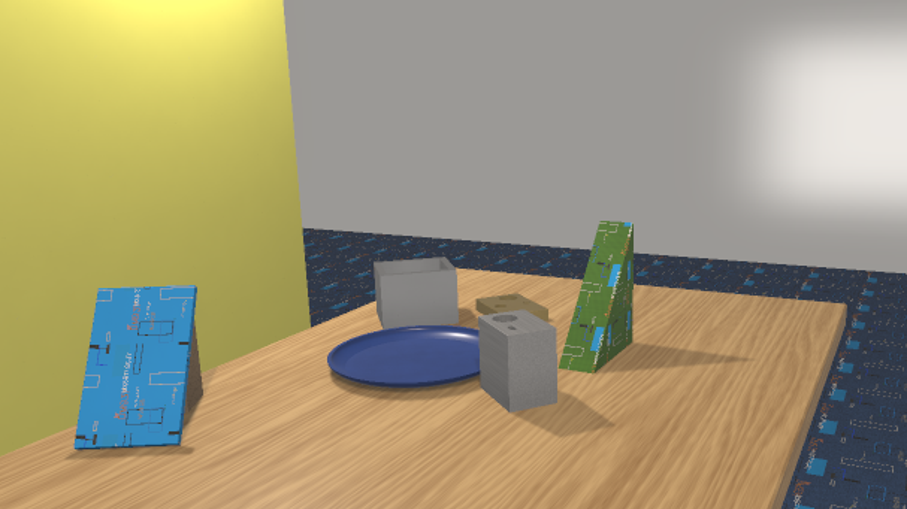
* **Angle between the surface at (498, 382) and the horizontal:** 90°
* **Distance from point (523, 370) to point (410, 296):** 297 mm
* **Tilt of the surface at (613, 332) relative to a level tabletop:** 89°
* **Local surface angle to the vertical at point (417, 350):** 90°
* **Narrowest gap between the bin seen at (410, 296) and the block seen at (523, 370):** 217 mm
